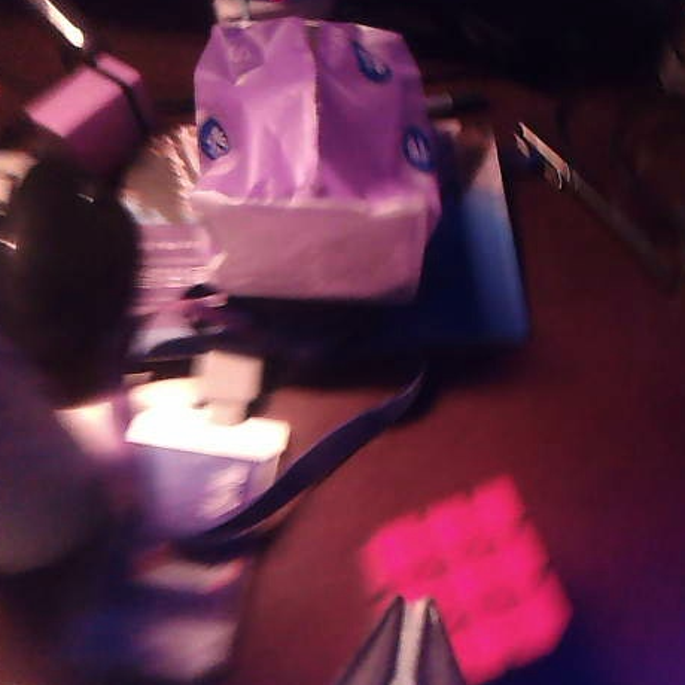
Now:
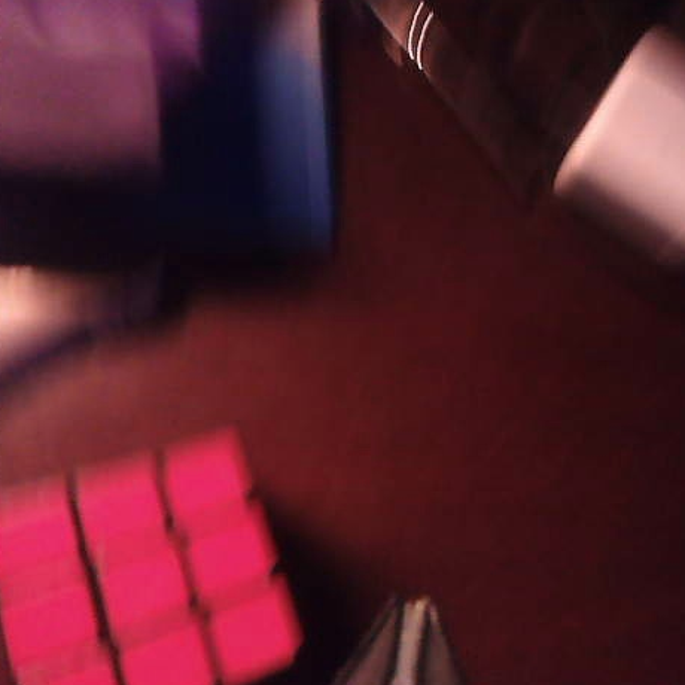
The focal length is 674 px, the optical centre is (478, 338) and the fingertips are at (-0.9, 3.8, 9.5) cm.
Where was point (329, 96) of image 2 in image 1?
[512, 220]
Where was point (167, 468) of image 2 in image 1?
[470, 497]
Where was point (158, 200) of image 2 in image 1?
[412, 319]
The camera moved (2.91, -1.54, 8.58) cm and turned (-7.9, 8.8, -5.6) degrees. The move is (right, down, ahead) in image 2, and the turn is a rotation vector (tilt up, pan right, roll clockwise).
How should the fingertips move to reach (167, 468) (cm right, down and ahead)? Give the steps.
Same point in image 1: (470, 497)
Lens distortion: small
Without the rotation = (470, 497) rotated by (7.9, -8.8, 5.6) degrees = (356, 396)
Parallax in x = 356 - 167 = 189 px
Pixels from centre = 356 - 478 = -122 px
Depth = (focal length · move right - pixels from centre · move ahead) / parallax = (674 · 2.91 - (-122) · 8.58) / 189 = (1961.34 - (-1046.76)) / 189 = 3008.1 / 189 = 15.9 cm
Right of the camera = (x - centre x) · depth / focal length = (167 - 478) · 15.9 / 674 = -7.3 cm
Down from the camera = (y - centre y) · depth / focal length = (468 - 338) · 15.9 / 674 = 3.1 cm
From the fingertips = (right, down, depth) - fingertips = (-7.3, 3.1, 15.9) - (-0.9, 3.8, 9.5) = (-6.4, -0.7, 6.4) cm
Between the fingers? no
